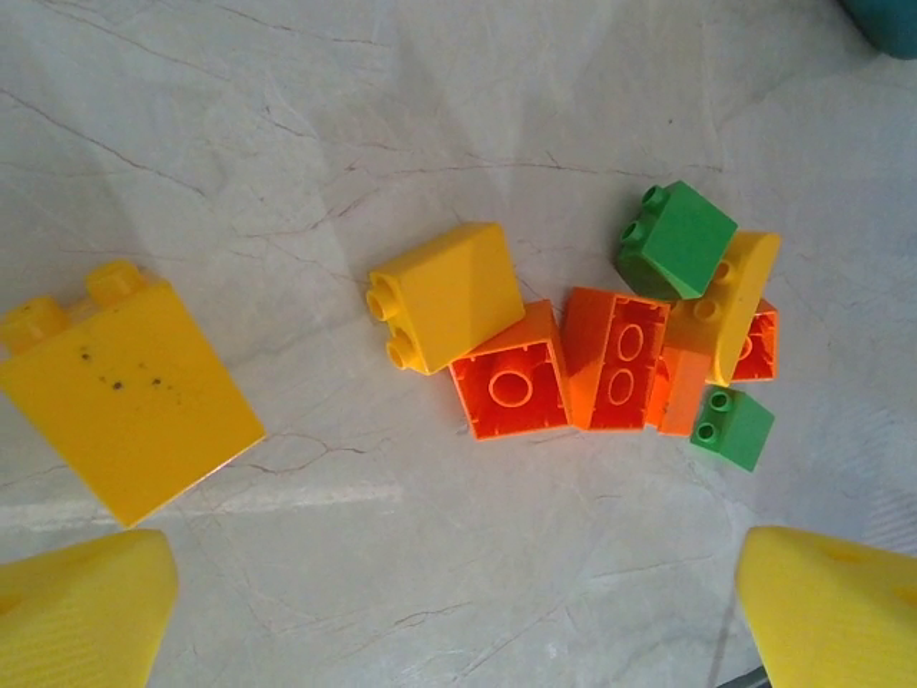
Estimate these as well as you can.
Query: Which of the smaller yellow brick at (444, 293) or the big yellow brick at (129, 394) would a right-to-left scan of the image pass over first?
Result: the smaller yellow brick
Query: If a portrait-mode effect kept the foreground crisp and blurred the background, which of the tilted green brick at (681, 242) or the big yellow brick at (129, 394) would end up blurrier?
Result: the tilted green brick
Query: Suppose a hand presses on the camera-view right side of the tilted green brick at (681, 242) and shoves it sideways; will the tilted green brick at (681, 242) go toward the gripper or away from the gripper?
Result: toward the gripper
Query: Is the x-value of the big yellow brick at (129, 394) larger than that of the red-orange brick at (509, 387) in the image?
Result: no
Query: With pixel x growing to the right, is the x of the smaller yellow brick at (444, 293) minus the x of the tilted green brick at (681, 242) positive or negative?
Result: negative
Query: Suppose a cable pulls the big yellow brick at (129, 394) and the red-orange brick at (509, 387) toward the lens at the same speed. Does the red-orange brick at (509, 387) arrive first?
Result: no
